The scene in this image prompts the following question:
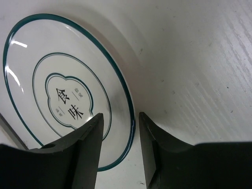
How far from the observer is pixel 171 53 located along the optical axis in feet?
0.378

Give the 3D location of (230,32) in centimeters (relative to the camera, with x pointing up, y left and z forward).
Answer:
(3.9, -6.5, 9.6)

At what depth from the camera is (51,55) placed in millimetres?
162

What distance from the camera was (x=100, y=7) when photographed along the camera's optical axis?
12.3 centimetres

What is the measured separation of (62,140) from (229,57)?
11.4 centimetres

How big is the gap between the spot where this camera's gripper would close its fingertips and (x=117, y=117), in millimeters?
10

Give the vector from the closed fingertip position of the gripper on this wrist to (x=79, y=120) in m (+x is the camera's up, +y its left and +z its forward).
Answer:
(-0.010, 0.051, 0.034)

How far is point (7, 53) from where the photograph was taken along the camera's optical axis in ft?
0.630

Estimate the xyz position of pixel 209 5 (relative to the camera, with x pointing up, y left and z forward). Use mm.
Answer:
(55, -51, 95)

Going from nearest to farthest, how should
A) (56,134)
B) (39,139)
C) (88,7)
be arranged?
(88,7)
(56,134)
(39,139)

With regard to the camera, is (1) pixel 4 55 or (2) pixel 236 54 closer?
(2) pixel 236 54

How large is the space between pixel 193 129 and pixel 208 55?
0.202ft

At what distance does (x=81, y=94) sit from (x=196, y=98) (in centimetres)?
11.2

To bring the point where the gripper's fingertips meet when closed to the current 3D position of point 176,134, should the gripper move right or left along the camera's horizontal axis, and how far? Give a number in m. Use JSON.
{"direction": "right", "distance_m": 0.050}

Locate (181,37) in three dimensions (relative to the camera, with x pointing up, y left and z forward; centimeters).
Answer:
(4.1, -3.9, 10.8)

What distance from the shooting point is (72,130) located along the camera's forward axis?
19.5 cm

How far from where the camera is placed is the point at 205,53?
0.106 meters

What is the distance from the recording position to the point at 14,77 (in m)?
0.206

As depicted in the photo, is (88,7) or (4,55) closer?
(88,7)

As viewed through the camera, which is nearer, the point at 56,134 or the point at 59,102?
the point at 59,102

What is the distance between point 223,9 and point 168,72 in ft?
0.168

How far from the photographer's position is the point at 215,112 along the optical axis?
118 millimetres

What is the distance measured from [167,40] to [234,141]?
9.4 centimetres

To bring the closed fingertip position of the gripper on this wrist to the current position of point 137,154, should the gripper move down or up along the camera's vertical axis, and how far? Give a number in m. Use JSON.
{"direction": "down", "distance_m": 0.044}

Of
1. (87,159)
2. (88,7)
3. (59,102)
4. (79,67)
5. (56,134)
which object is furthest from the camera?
(56,134)

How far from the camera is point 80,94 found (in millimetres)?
167

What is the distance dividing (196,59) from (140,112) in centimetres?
6.3
